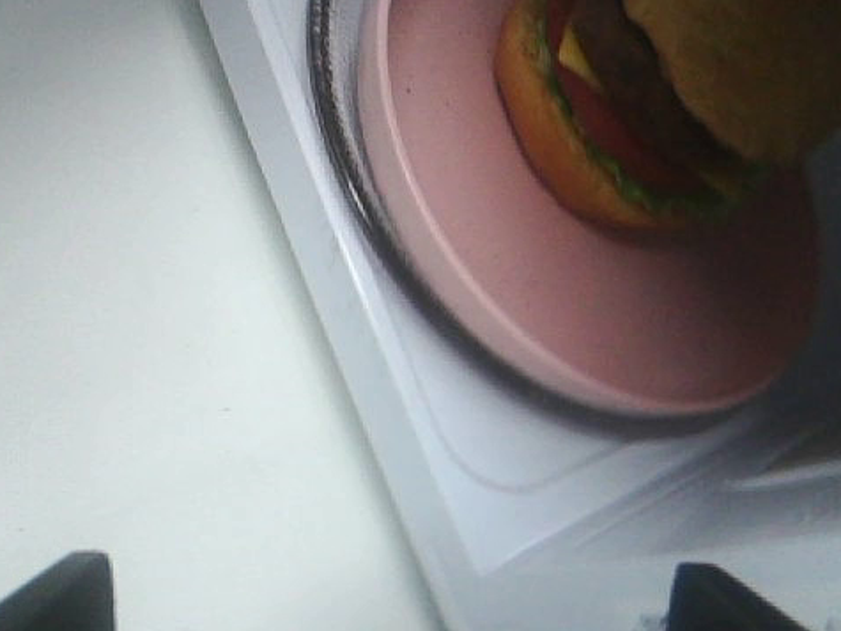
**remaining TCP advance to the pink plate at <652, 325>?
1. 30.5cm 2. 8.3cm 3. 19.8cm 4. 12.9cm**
3

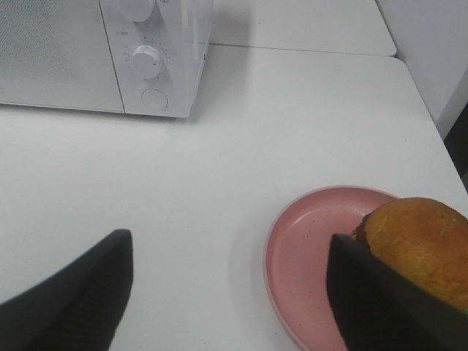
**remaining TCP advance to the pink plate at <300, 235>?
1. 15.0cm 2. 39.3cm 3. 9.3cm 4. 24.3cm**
4

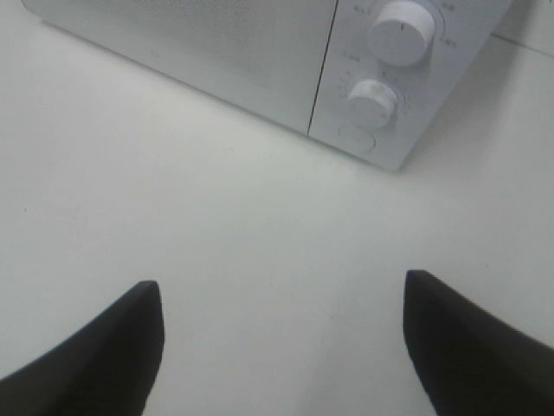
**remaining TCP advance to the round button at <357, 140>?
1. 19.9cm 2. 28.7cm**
2

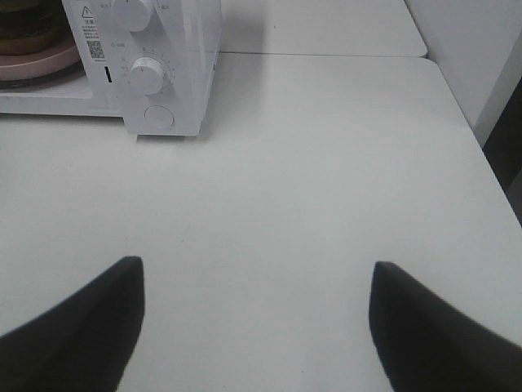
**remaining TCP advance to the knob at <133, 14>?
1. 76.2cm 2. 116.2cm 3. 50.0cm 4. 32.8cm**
4

